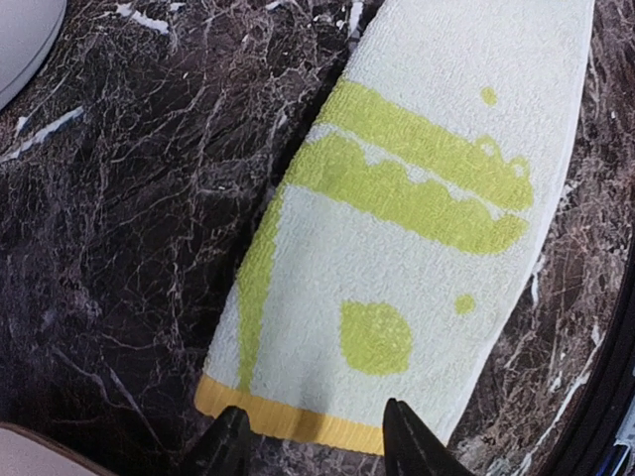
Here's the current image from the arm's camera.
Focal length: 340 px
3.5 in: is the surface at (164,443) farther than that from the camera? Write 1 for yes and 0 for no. 1
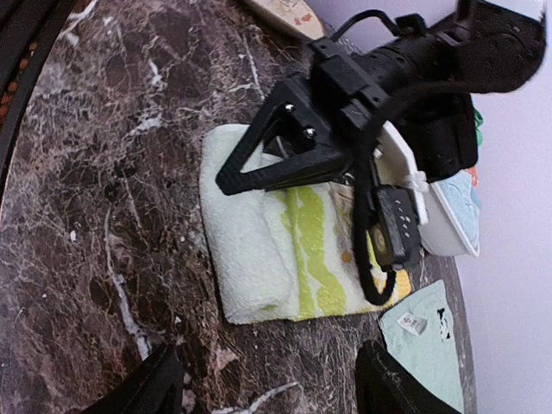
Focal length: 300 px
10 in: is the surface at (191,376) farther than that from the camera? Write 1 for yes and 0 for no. 0
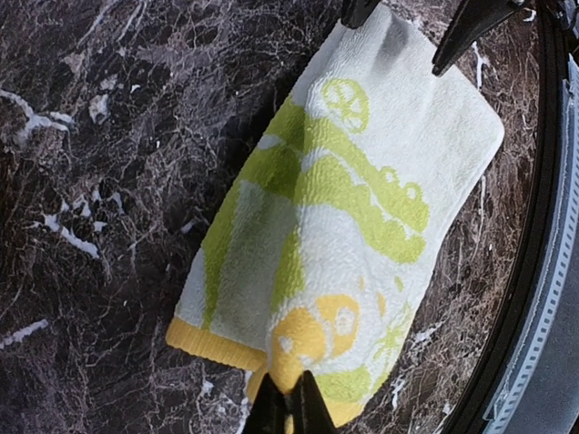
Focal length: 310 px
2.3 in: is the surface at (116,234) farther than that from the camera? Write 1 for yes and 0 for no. 1
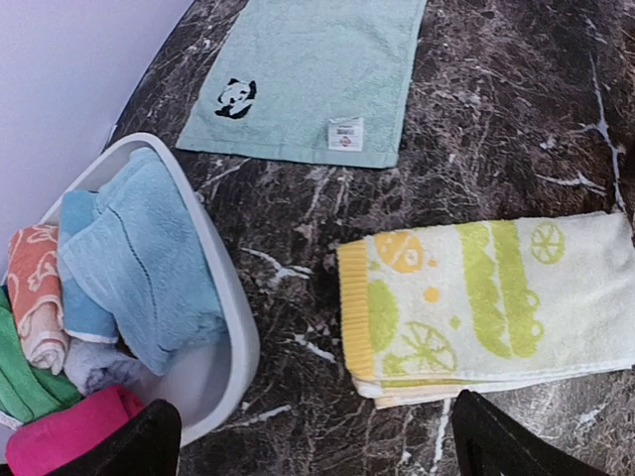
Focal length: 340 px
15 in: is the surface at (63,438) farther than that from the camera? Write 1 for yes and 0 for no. 0
